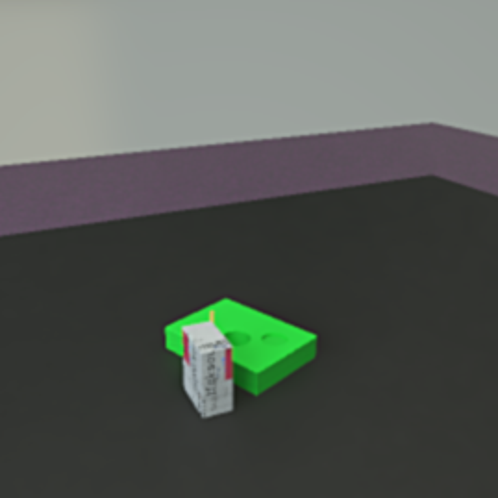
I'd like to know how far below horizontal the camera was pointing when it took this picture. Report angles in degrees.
21

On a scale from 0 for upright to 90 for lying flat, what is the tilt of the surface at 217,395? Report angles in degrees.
0

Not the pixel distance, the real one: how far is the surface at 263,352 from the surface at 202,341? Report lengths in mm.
90

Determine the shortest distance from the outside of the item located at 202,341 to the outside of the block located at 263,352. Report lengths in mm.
14

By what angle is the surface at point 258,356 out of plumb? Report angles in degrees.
90

